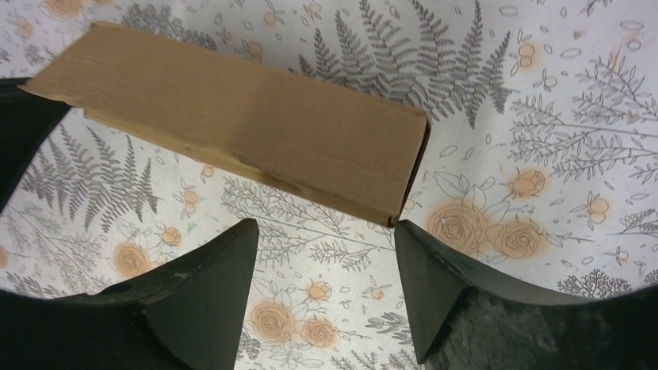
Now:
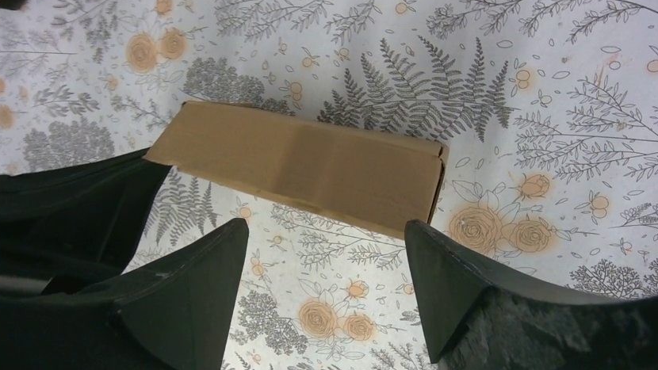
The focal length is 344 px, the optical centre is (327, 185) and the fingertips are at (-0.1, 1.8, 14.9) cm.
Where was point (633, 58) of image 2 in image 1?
[655, 37]
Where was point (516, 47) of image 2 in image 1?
[521, 15]
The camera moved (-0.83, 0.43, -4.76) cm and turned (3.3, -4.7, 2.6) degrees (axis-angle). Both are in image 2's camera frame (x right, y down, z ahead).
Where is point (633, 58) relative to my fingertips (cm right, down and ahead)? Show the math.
In image 1: (655, 37)
Lens distortion: small
With the camera's turn undone = (655, 37) rotated by (-3.3, 4.7, -2.6) degrees = (697, 32)
Shift in x = 697 - 633 = 64 px
Pixels from centre = 697 - 327 = 370 px
Depth = (focal length * move right - pixels from centre * move ahead) / shift = (344 * (-0.83) - 370 * (-4.76)) / 64 = (-285.52 - (-1761.2)) / 64 = 1475.68 / 64 = 23.1 cm
Right of the camera: about 20.8 cm
Down from the camera: about -8.6 cm
From the fingertips = (right, down, depth) - fingertips = (20.8, -8.6, 23.1) - (-0.1, 1.8, 14.9) = (20.9, -10.4, 8.2) cm
Between the fingers? no
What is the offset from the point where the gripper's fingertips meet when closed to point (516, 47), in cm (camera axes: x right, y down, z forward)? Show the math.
In image 1: (521, 15)
Lens distortion: small
With the camera's turn undone = (521, 15) rotated by (-3.3, 4.7, -2.6) degrees = (546, 22)
Shift in x = 546 - 516 = 30 px
Pixels from centre = 546 - 327 = 219 px
Depth = (focal length * move right - pixels from centre * move ahead) / shift = (344 * (-0.83) - 219 * (-4.76)) / 30 = (-285.52 - (-1042.44)) / 30 = 756.92 / 30 = 25.2 cm
Right of the camera: about 14.1 cm
Down from the camera: about -10.2 cm
From the fingertips = (right, down, depth) - fingertips = (14.1, -10.2, 25.2) - (-0.1, 1.8, 14.9) = (14.2, -12.0, 10.3) cm
Between the fingers? no
